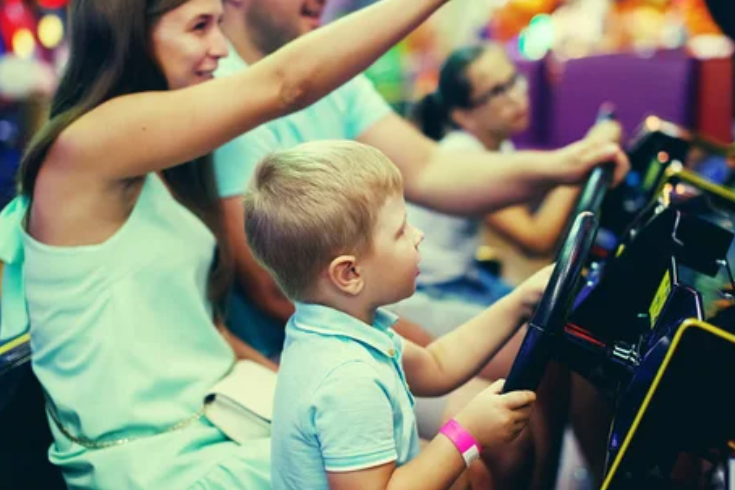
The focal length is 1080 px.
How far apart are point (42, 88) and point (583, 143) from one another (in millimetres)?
6761

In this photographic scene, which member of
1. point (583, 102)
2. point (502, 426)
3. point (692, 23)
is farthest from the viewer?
point (692, 23)

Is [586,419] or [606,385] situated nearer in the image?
[606,385]

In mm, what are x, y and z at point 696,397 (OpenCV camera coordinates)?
(370, 171, 1203)

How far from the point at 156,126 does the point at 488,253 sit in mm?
1902

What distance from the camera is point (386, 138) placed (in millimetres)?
2532

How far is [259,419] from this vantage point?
1713 millimetres

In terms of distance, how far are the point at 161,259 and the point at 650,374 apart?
0.86m

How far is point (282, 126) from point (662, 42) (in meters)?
7.07

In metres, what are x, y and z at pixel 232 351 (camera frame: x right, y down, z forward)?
(-0.24, 0.19, 1.88)

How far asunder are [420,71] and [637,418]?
7995 mm

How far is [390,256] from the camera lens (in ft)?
4.64

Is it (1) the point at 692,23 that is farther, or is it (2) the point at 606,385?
(1) the point at 692,23

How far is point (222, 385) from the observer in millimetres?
1760

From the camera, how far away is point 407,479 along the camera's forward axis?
1.33 meters

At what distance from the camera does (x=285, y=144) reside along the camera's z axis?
2.29 meters

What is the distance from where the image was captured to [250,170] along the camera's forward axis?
2.14 meters

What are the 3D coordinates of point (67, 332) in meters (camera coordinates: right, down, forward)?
(-0.47, 0.14, 1.71)

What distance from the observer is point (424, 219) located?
3.11m

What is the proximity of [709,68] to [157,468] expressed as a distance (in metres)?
4.14

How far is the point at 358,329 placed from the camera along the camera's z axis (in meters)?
1.42

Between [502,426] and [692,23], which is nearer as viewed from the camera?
[502,426]

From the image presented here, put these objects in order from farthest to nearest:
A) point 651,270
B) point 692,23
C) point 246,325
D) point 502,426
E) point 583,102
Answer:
point 692,23
point 583,102
point 246,325
point 651,270
point 502,426
